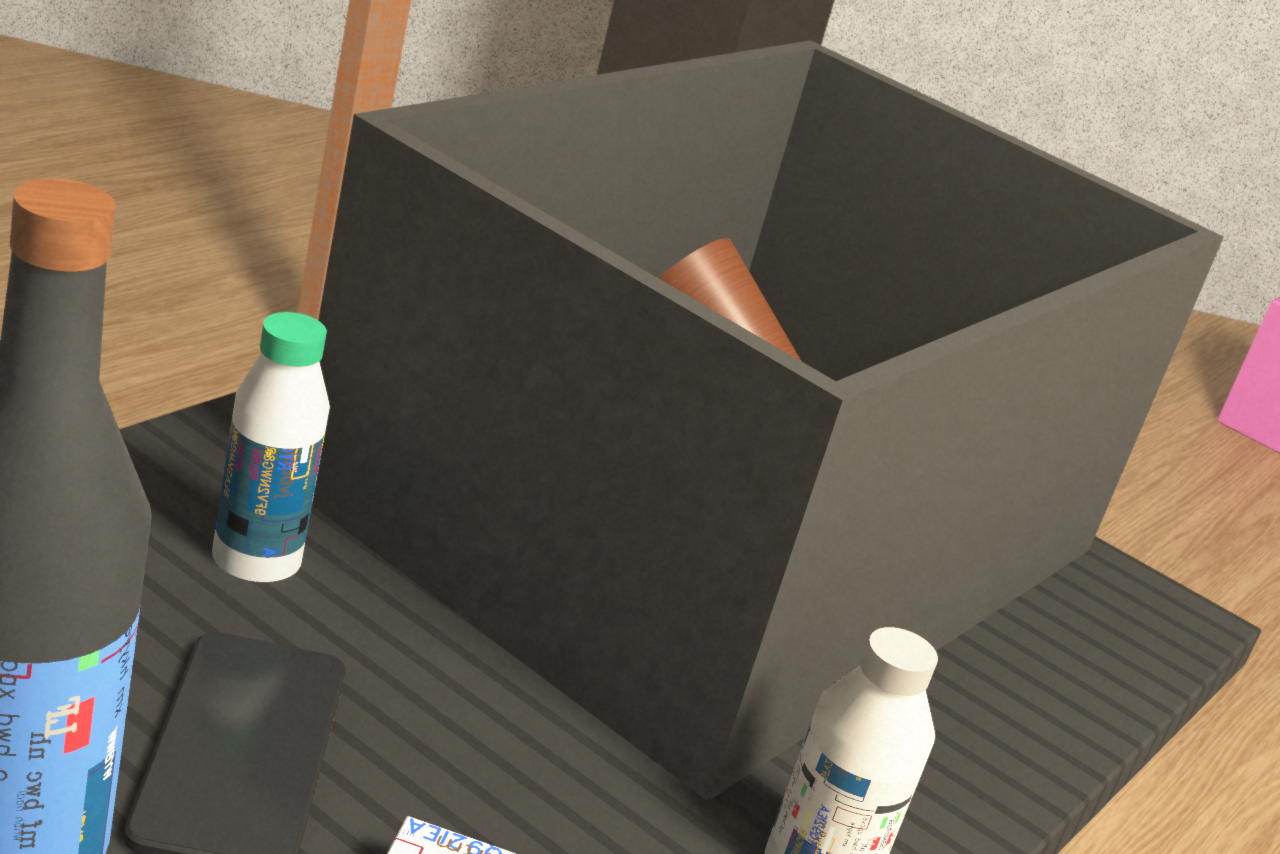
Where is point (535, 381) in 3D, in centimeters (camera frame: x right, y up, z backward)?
(-4.9, 2.1, -86.9)

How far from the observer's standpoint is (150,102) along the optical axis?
3318 millimetres

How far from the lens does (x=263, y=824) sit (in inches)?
30.39

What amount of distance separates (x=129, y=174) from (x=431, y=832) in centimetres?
246.8

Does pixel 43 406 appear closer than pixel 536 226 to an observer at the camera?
Yes

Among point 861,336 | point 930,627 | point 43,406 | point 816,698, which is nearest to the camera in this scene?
point 43,406

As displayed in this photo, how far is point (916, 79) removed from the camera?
3445mm

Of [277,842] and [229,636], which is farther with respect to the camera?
[229,636]

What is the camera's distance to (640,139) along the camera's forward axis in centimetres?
108.3

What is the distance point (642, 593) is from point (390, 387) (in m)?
0.177

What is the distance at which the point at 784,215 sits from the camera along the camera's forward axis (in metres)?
1.231

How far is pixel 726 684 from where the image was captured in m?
0.840

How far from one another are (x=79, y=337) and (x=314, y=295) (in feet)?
6.722

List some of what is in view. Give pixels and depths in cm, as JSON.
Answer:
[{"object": "bottle", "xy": [273, 453], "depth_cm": 89.1}]

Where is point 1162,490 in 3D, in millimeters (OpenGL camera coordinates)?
(833, -101, -2946)

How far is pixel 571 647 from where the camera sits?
2.946 ft

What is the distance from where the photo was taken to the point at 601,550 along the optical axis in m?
0.869

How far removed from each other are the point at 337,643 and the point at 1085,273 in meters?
0.501
